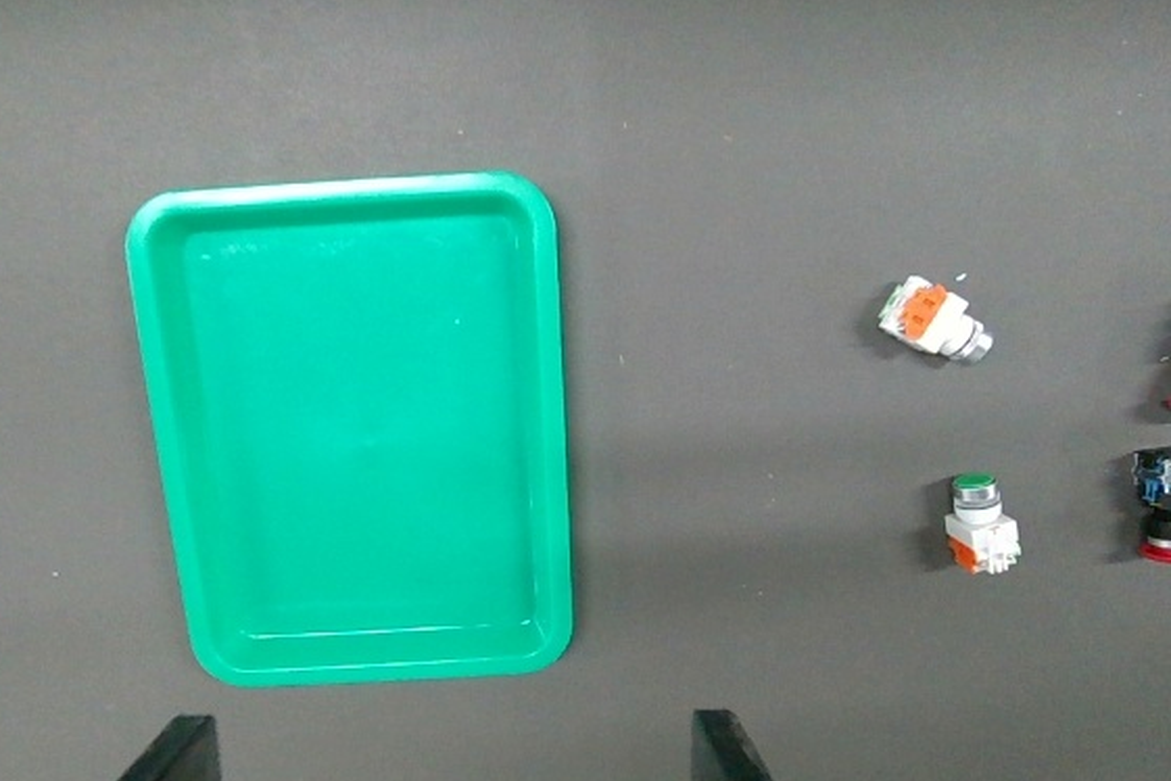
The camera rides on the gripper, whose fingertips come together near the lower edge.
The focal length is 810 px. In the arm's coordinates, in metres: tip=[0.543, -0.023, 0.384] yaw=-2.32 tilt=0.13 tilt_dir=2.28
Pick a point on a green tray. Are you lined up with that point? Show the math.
Green tray: at (351, 356)
Spot straight below the gripper: (502, 426)
Error right in the picture ~ -0.098 m
Error up in the picture ~ 0.050 m
Picture right, in the arm's axes = (cos(yaw), sin(yaw)) = (cos(-2.32), sin(-2.32)) = (-0.681, -0.732)
Picture up, in the arm's axes = (-sin(yaw), cos(yaw)) = (0.732, -0.681)
Move = error right * picture right + error up * picture up = -0.098 * (-0.681, -0.732) + 0.050 * (0.732, -0.681) = (0.103, 0.038) m
Goal = tip + move = (0.543, -0.023) + (0.103, 0.038) = (0.646, 0.015) m
Length of the move = sqrt(0.103**2 + 0.038**2) = 0.110 m
Lined up (within 0.02 m)? 0.110 >= 0.02, so no
